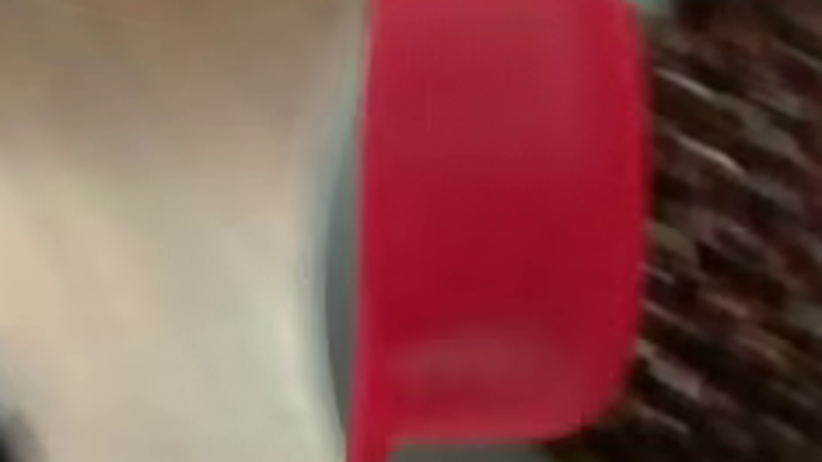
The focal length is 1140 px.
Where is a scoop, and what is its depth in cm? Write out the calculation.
Position in the image: (505, 82)
Endpoints: (356, 258), (639, 269)
Apparent span = √((639 − 356)² + (269 − 258)²) = 283 px
Physical span ≈ 2.5 cm
Depth = focal length × physical span / apparent span = 1140 × 2.5 / 283 = 10.1 cm
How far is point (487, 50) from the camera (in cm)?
10.2
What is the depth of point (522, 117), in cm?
10.0
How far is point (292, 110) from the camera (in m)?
0.384
